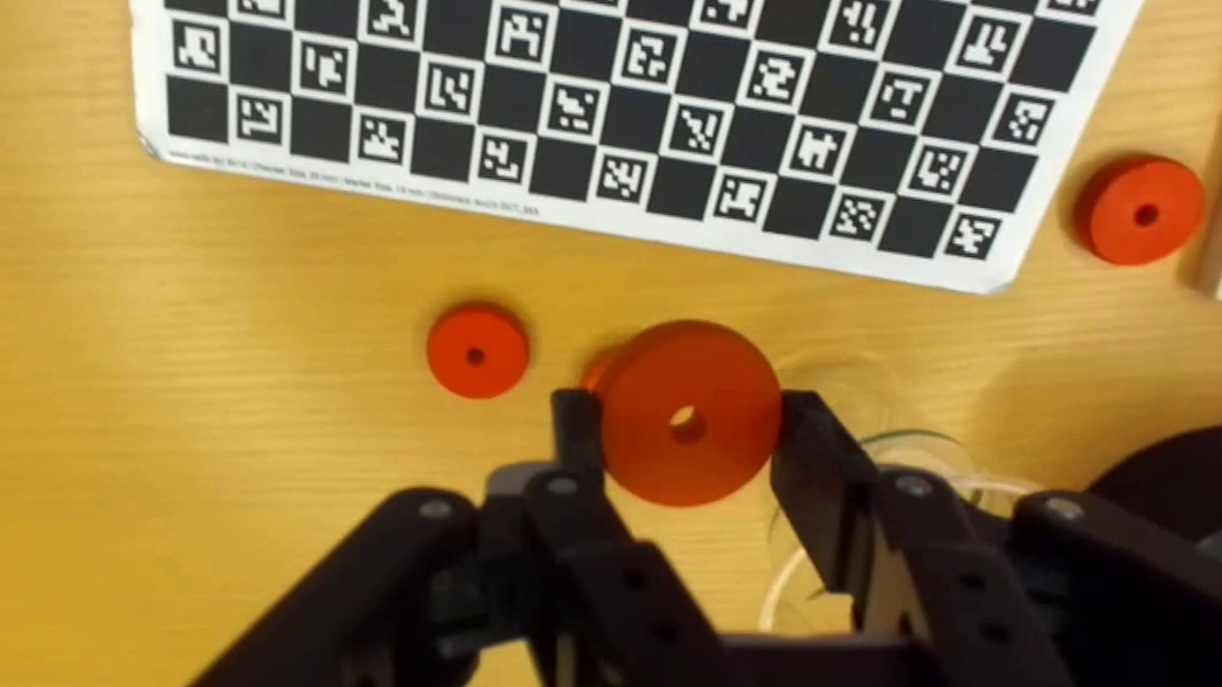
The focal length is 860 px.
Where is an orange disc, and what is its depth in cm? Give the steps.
Position in the image: (651, 463)
Opposite edges: (664, 323), (714, 501)
Span in the image = √((714 − 664)² + (501 − 323)²) = 185 px
True span ≈ 3.7 cm
Distance from the camera = focal length × true span ÷ span in the image = 860 × 3.7 ÷ 185 = 17.2 cm
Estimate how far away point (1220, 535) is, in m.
0.285
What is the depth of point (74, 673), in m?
0.389
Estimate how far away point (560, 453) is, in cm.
14.2
